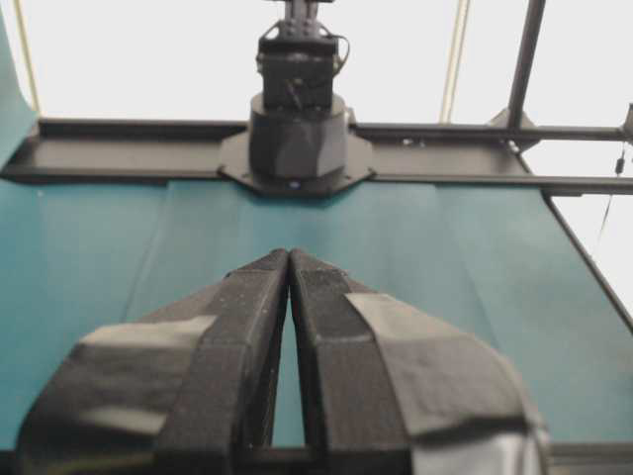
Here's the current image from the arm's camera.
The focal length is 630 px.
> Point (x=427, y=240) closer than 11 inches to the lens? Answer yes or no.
No.
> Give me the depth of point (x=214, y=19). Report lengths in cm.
Looks like 107.8 centimetres.
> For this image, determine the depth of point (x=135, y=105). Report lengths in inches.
It's roughly 46.3 inches from the lens.
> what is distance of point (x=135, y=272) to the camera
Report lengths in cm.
I'd estimate 66.4 centimetres.
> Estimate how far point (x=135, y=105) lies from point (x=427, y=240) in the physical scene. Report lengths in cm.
That's roughly 69.3 centimetres.
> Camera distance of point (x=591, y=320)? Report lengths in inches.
That's 23.8 inches.
